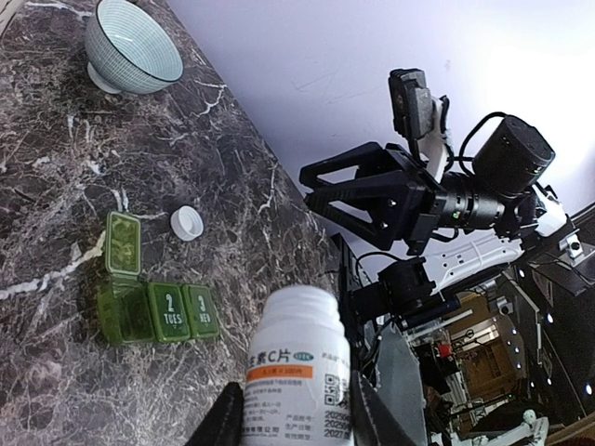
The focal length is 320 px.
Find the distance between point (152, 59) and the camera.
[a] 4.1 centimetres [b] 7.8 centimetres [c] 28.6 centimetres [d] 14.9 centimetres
[c] 28.6 centimetres
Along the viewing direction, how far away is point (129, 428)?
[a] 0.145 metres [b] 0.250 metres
[a] 0.145 metres
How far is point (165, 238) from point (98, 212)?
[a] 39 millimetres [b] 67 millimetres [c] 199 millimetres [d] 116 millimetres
[b] 67 millimetres
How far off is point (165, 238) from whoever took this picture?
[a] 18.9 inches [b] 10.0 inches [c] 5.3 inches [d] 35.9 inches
[b] 10.0 inches
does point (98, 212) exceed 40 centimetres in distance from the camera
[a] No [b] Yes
[a] No
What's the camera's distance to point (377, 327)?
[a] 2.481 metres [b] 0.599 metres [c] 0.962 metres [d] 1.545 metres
[b] 0.599 metres
